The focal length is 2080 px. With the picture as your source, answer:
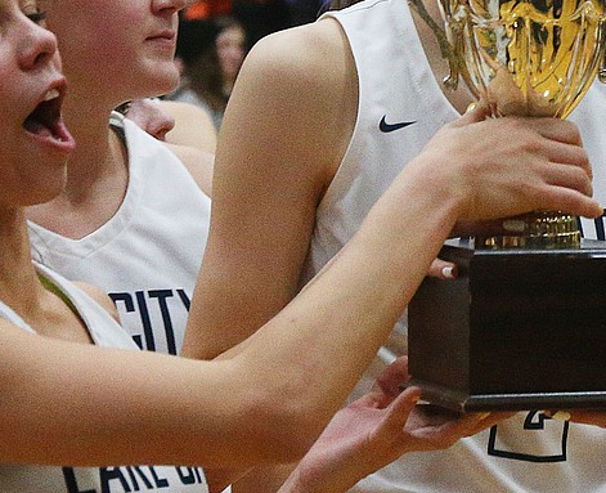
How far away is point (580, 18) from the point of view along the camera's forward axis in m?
1.92

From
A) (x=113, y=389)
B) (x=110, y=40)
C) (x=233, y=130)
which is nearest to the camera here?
(x=113, y=389)

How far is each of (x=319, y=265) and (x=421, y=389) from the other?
26cm

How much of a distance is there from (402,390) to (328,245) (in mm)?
198

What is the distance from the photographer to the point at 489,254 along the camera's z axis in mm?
1814

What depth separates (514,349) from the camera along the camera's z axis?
183 centimetres

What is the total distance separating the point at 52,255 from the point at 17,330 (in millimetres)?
639

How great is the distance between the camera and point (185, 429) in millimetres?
1667

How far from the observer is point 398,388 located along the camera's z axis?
1.96 metres

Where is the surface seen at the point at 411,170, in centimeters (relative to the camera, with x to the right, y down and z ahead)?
(9, -6, 178)

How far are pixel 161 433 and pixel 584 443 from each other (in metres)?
0.54

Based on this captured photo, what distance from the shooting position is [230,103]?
2066mm

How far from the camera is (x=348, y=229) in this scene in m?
2.02

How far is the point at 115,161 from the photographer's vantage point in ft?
8.09

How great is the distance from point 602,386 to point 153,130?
3.77 ft

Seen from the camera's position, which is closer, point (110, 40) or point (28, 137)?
point (28, 137)

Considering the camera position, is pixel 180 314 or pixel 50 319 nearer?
pixel 50 319

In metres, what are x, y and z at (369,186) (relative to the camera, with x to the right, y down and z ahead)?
(0.06, -0.06, 2.01)

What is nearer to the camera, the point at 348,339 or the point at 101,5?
the point at 348,339

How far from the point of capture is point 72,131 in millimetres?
2406

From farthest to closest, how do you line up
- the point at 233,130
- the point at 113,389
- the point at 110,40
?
the point at 110,40, the point at 233,130, the point at 113,389

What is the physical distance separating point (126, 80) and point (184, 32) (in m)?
7.63

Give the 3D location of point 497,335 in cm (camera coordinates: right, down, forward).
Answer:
(17, 8, 182)
